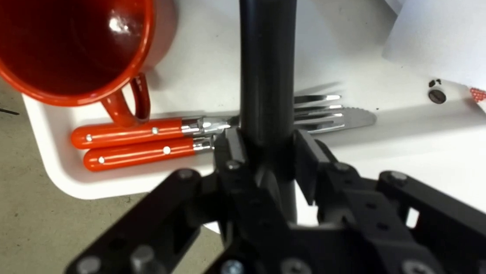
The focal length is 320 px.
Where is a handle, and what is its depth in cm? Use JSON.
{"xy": [108, 158], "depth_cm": 24.1}
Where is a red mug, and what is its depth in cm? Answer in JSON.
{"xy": [73, 19], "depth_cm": 23.0}
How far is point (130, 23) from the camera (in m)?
0.23
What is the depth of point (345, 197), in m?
0.10
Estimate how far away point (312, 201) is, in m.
0.14
